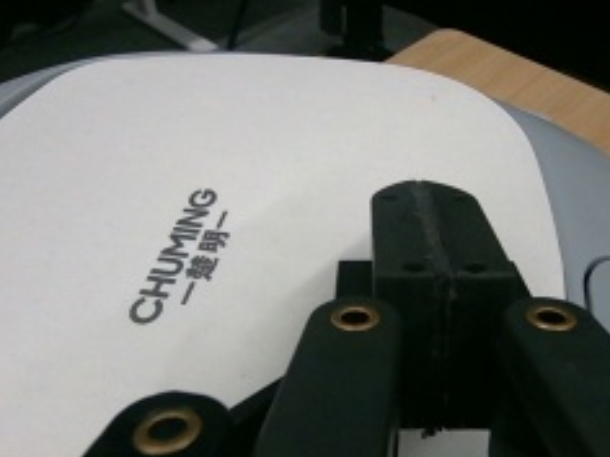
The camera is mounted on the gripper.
### Check: the printed brand name at (177, 256) nearer than 6.5 in to camera? Return a boolean.
True

### depth of pixel (11, 200)
Use inches. No need to be exact.
5 in.

### Need depth of pixel (528, 272) from the camera. Use inches. No need to be exact.
4 in.

### Can you tell me which is farther away, pixel (445, 101) or pixel (407, 264)?
Pixel (445, 101).

### For this photo, is pixel (391, 3) or pixel (280, 290) closer to the camera?
Pixel (280, 290).

